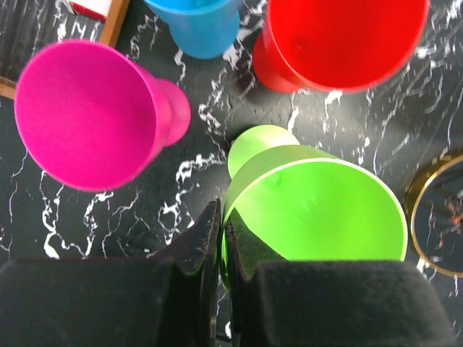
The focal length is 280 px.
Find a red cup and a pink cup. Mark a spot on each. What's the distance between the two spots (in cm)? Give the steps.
Red cup: pixel (327, 45), depth ≈ 23.4 cm
Pink cup: pixel (95, 117), depth ≈ 22.8 cm
Gap in the image plane ≈ 19.9 cm
Depth gap = 23.4 − 22.8 = 0.6 cm
Straight-line distance = √(gap in the image plane² + depth gap²) = √(19.9² + 0.6²) = 19.9 cm
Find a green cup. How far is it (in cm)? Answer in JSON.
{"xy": [315, 206], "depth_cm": 18.3}
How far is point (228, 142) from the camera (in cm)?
32.6
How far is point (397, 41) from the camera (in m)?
0.163
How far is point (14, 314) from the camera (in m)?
0.030
